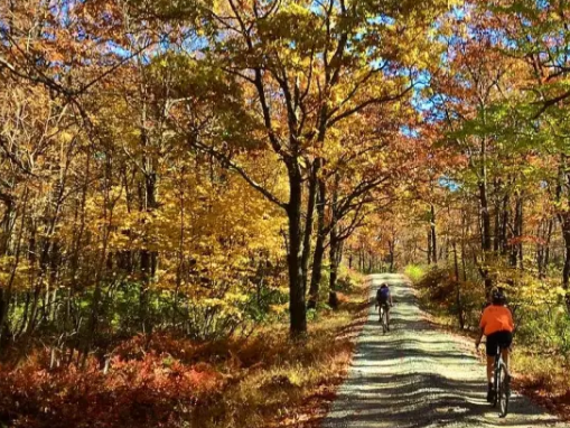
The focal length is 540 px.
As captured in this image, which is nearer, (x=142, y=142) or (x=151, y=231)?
(x=151, y=231)

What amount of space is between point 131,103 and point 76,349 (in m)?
5.88

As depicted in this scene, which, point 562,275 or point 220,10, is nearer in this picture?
point 220,10

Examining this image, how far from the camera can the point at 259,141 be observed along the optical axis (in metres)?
13.8

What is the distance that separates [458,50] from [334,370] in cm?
1288

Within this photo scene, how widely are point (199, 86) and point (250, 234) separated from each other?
13.2 ft

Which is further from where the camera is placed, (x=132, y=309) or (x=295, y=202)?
(x=132, y=309)

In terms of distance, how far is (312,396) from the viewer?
34.6 ft

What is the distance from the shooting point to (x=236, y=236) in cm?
1470

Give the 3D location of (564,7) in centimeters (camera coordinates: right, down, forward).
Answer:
(632, -470, 1112)

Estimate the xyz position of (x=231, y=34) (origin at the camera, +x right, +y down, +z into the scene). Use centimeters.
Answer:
(-131, -468, 1427)

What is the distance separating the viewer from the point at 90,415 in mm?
8914

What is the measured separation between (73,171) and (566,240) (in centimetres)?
1761

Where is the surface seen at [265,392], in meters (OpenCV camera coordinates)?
(-0.30, 3.41, 10.57)

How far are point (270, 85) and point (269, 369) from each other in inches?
406

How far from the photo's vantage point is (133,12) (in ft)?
41.5

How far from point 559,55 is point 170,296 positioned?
552 inches

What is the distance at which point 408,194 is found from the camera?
70.6 feet

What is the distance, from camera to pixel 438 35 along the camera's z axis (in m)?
14.7

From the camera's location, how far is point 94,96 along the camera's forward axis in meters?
9.79

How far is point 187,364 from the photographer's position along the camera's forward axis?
1241 cm

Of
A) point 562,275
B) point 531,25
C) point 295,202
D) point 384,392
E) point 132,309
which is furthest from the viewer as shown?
point 562,275

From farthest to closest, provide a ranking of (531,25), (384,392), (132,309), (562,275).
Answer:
(562,275)
(132,309)
(531,25)
(384,392)
